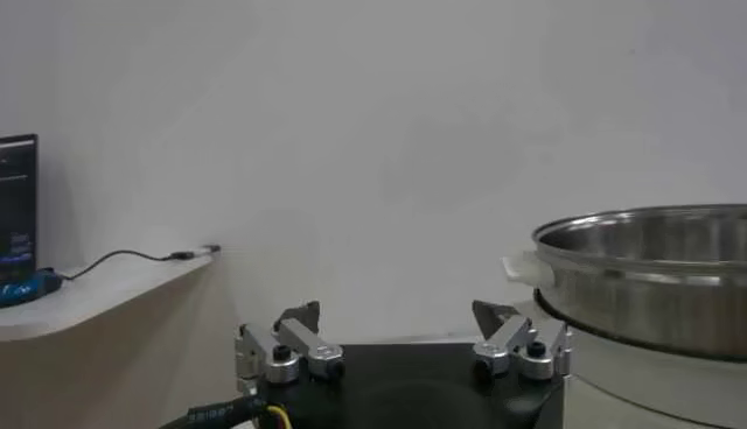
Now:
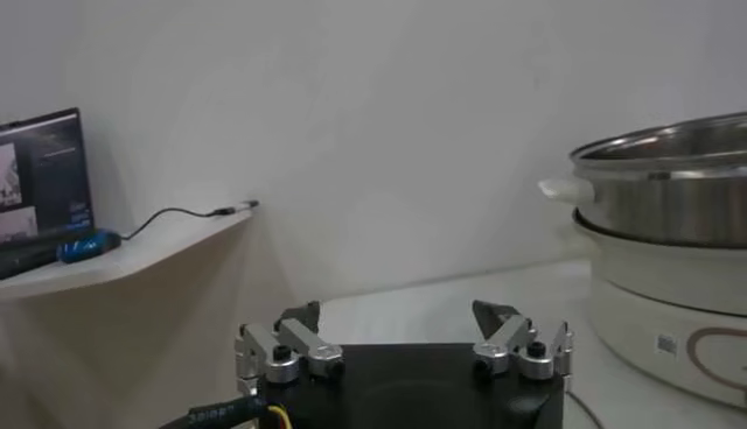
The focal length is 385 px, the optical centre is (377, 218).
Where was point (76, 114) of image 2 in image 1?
[33, 141]
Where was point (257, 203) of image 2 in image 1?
[218, 248]
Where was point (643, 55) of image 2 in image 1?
[603, 138]
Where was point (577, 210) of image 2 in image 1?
[538, 291]
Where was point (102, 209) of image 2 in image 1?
[47, 246]
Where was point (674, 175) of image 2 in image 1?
[627, 275]
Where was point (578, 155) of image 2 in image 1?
[540, 234]
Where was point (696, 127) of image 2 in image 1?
[650, 215]
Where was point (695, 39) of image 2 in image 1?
[647, 128]
